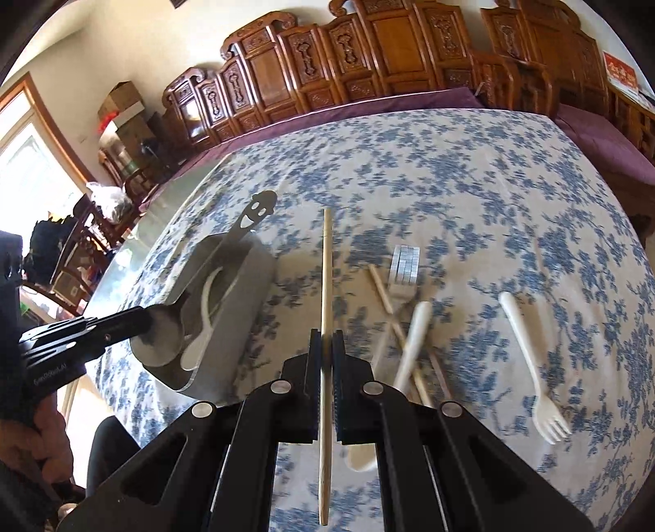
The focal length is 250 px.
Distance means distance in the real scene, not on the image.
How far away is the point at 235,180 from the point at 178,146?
1597 mm

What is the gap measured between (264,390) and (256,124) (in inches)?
62.57

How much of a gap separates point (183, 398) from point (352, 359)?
272mm

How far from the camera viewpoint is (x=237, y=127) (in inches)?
52.53

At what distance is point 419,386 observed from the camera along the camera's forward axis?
0.182 metres

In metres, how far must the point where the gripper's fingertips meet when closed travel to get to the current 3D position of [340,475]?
0.131

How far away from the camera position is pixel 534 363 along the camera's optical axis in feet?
0.494

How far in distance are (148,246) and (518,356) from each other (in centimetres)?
78.5

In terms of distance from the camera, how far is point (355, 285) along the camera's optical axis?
0.878 feet

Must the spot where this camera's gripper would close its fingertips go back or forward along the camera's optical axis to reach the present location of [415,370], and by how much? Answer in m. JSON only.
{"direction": "forward", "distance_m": 0.062}

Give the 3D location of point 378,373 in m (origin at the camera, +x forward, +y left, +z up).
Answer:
(0.204, -0.046, -0.085)

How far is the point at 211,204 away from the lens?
1.757ft

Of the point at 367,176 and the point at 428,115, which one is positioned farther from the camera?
the point at 428,115

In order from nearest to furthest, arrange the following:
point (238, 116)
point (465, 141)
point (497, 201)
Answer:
point (497, 201) → point (465, 141) → point (238, 116)

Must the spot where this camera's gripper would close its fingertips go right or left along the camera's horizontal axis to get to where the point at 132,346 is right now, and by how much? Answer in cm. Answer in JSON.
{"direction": "left", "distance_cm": 15.7}

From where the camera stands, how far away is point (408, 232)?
28.4cm

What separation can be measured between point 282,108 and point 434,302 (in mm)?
1395

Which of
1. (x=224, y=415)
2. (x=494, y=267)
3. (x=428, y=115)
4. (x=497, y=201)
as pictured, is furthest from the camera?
(x=428, y=115)

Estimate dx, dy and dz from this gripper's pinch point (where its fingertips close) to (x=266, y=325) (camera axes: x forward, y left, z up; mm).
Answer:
(147, 68, -19)

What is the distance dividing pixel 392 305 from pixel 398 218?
123 millimetres

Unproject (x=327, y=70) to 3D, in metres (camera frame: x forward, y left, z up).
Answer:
(0.952, -0.007, 1.028)

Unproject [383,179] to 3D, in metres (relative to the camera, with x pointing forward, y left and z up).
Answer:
(0.361, -0.089, 0.148)

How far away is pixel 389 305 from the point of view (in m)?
0.239

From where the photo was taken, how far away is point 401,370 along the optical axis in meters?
0.198

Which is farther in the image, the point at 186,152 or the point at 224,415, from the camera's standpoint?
the point at 186,152

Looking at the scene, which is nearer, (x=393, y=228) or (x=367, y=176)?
(x=393, y=228)

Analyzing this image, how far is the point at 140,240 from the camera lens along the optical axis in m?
0.644
